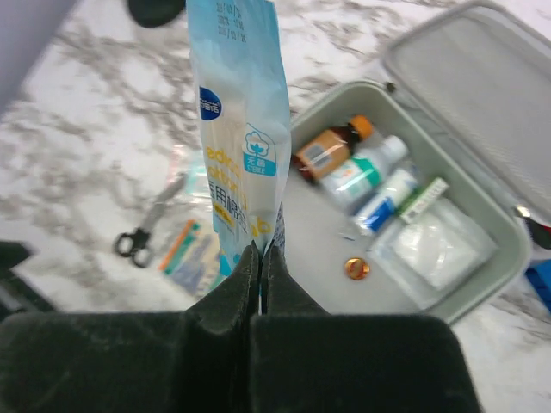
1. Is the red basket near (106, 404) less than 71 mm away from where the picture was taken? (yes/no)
Not in view.
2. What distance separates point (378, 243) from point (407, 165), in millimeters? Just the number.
94
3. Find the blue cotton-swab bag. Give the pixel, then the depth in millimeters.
(237, 129), 133 mm
